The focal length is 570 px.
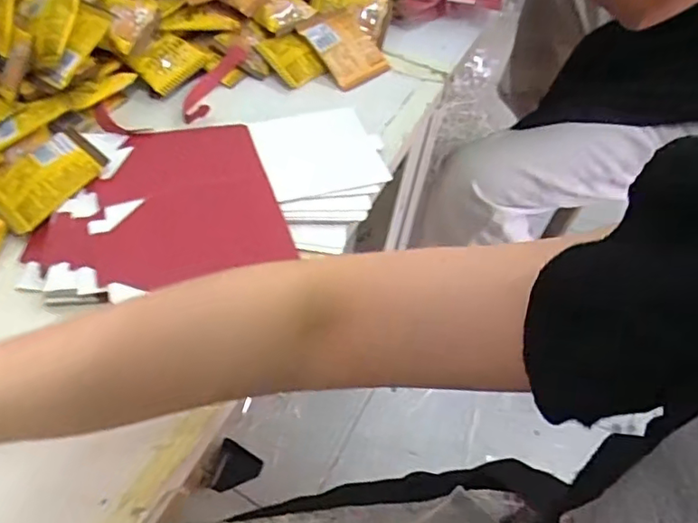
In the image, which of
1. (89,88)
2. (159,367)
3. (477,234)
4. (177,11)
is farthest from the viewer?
(477,234)

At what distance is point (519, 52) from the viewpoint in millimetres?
1294

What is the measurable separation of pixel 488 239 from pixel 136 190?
607 mm

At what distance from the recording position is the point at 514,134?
34.23 inches

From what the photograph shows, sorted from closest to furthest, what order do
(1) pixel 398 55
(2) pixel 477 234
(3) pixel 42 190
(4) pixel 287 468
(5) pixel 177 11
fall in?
1. (3) pixel 42 190
2. (5) pixel 177 11
3. (1) pixel 398 55
4. (4) pixel 287 468
5. (2) pixel 477 234

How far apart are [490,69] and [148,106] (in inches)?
62.20

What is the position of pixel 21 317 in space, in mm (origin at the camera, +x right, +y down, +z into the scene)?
(-248, 42, 418)

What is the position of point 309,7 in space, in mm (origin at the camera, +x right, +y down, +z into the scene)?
(-44, -288, 621)

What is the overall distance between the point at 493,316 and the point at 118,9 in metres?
0.489

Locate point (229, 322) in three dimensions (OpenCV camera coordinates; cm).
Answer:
(-6.1, 3.1, 29.0)

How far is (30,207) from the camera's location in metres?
0.442

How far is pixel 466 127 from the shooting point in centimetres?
169.7

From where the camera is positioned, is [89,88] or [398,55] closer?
[89,88]

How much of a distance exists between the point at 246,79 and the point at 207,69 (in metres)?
0.044

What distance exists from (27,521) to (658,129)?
0.889m

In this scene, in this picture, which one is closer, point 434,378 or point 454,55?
point 434,378

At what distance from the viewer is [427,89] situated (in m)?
0.597

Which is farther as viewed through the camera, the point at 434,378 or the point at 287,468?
the point at 287,468

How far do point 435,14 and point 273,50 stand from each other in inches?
8.11

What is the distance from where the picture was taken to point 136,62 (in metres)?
0.546

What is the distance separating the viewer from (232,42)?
0.583 m

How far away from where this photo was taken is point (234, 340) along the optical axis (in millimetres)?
295

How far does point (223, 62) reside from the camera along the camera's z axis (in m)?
0.581
